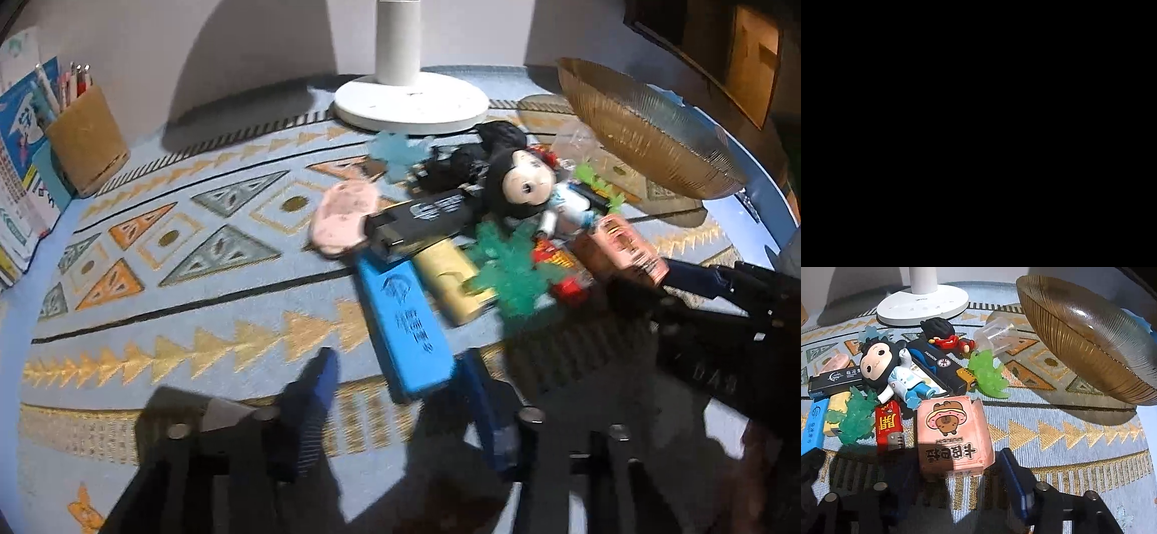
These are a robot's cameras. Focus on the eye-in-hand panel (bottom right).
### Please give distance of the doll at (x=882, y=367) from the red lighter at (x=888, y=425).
Around 0.045 m.

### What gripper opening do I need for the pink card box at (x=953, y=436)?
I'd say 0.048 m.

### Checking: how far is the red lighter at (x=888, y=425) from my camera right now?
Somewhere near 0.128 m.

